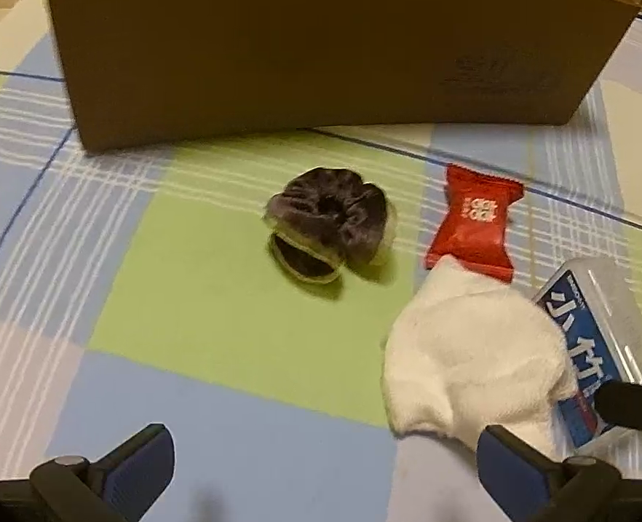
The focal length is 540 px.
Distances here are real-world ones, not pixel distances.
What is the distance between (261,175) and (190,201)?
4.3 centimetres

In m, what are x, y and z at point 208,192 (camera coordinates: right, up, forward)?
(-0.061, 0.038, 0.290)

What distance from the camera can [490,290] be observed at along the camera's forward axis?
0.232m

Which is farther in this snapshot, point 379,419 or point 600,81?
point 600,81

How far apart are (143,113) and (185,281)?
9.9 cm

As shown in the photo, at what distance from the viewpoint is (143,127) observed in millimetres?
289

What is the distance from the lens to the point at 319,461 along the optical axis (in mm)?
219

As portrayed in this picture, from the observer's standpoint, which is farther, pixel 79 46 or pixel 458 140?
pixel 458 140

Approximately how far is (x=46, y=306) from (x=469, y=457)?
0.211m

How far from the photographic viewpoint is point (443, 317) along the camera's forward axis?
0.231 metres

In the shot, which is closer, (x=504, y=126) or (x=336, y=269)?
(x=336, y=269)

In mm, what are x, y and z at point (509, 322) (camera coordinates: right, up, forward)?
(78, -24, 214)

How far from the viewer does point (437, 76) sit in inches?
12.05

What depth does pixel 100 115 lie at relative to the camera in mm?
271

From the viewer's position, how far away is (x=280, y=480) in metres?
0.212

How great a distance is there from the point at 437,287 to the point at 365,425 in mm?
71

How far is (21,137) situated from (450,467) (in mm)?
305

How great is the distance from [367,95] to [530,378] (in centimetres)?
19.2

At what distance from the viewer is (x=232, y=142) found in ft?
1.028

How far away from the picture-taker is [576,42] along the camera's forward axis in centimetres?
29.9

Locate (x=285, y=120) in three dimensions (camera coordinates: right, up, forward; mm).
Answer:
(-21, 83, 314)
